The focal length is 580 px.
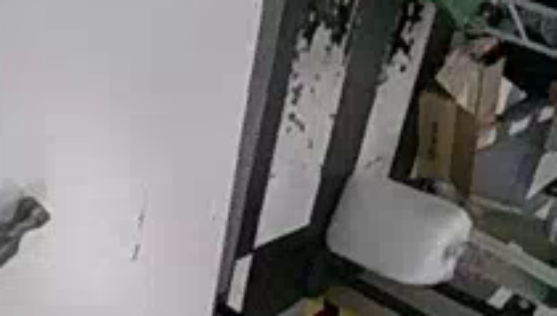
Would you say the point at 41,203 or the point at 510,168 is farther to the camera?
the point at 510,168

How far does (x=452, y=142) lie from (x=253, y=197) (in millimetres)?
1486

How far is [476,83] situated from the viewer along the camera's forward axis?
3168mm

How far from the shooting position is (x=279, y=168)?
2.245m

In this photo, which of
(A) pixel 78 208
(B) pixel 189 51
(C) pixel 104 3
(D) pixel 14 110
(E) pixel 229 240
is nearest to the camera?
(D) pixel 14 110

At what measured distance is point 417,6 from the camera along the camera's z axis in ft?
8.963

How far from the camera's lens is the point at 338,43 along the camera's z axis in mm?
2263

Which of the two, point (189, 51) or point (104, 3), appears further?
point (189, 51)

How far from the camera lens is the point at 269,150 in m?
2.134

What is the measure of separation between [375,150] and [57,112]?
2595 mm

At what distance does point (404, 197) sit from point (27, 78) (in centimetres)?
239.0

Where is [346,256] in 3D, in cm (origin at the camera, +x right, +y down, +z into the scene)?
(29.5, 44.8, 271.3)

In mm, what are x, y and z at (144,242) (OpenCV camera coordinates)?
(-134, 85, 560)

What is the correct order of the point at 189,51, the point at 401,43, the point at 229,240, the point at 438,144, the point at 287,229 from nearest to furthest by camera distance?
the point at 189,51
the point at 229,240
the point at 287,229
the point at 401,43
the point at 438,144

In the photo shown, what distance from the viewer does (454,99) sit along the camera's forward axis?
3.080 m

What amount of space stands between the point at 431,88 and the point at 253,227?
1.409 meters

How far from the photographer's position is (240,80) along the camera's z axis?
0.595m

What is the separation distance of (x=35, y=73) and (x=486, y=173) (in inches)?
193.23

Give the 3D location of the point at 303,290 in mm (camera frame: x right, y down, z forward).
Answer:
(109, 631, 2796)

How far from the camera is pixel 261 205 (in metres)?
2.230

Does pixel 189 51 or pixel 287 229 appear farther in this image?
pixel 287 229

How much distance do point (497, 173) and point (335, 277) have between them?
9.699 ft

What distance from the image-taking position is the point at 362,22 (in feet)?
7.725
